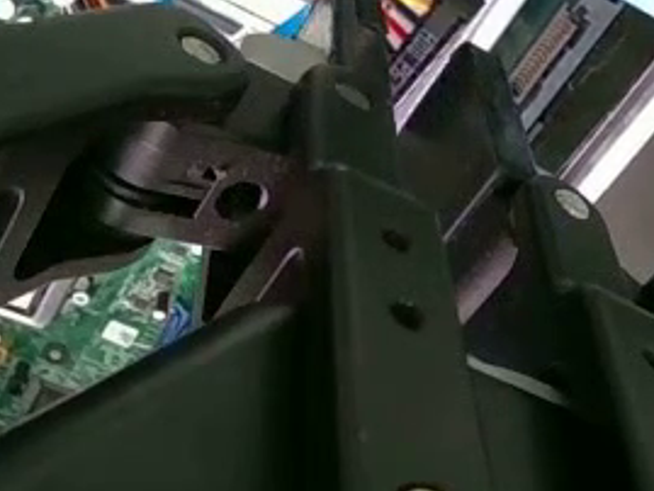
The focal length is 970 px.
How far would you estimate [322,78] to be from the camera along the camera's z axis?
0.121m

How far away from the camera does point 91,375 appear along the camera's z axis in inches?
17.11

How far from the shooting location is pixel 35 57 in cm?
9.2

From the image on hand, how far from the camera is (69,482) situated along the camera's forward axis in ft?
0.219

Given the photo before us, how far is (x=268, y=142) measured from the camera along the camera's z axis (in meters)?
0.115

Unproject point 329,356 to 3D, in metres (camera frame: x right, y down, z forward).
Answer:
(0.000, 0.009, 0.079)

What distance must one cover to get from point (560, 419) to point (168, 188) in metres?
0.049

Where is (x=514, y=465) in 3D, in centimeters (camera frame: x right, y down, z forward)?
(1.6, 1.9, 8.7)

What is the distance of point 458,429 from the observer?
77 millimetres

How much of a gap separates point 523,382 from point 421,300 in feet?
0.055

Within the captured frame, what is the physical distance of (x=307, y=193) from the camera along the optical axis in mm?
102

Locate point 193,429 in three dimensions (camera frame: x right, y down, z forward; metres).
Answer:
(-0.010, 0.014, 0.075)

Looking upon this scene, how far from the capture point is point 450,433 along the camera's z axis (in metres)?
0.076

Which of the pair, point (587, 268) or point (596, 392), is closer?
point (596, 392)

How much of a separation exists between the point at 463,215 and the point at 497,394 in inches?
2.08

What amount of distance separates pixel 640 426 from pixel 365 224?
0.031 meters

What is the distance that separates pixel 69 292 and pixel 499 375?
329mm

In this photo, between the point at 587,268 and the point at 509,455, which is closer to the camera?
the point at 509,455

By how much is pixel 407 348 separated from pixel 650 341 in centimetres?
3.3

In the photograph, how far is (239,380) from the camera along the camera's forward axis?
0.081 m

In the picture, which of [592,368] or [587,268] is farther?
[587,268]
